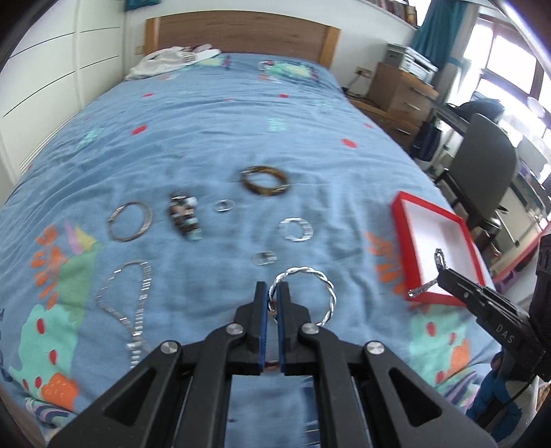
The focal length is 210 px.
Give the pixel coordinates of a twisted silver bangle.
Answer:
(303, 293)

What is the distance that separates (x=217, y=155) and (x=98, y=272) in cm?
28.0

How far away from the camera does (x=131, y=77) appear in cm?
81.5

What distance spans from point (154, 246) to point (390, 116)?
6.229 ft

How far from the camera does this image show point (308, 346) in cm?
7.1

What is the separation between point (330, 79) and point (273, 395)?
1581mm

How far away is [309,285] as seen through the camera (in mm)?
243

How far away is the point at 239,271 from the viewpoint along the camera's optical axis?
24.1 centimetres

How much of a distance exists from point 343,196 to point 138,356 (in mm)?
378

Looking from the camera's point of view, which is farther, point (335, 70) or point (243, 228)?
point (335, 70)

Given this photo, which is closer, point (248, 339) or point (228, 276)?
point (248, 339)

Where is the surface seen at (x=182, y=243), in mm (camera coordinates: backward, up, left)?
(-251, -14, 114)

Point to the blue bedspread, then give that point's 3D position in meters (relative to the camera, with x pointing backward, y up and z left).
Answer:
[207,137], at (-0.396, 0.197, 0.137)

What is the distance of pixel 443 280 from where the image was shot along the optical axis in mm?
152

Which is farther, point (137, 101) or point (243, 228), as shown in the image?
point (137, 101)

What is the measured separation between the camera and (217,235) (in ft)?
0.871

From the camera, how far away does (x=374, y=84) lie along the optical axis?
1433 millimetres

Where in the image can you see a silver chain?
(129, 307)

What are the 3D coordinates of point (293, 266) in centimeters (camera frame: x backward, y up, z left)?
(-25.4, -4.2, -2.5)

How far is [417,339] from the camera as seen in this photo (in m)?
0.209
